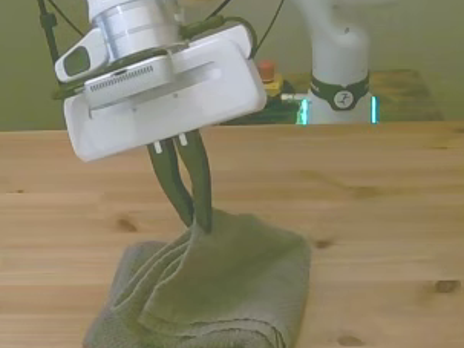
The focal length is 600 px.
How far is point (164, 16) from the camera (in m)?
0.55
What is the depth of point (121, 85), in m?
0.58
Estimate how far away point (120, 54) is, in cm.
54.8
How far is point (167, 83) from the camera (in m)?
0.57
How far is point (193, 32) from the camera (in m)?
0.57
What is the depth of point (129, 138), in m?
0.59
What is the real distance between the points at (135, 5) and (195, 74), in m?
0.08
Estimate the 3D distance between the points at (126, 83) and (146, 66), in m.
0.03
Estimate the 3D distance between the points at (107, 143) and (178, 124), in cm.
7.7
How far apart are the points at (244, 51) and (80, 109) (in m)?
0.17
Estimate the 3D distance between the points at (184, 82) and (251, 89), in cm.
6.7
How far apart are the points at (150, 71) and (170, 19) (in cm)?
5.2
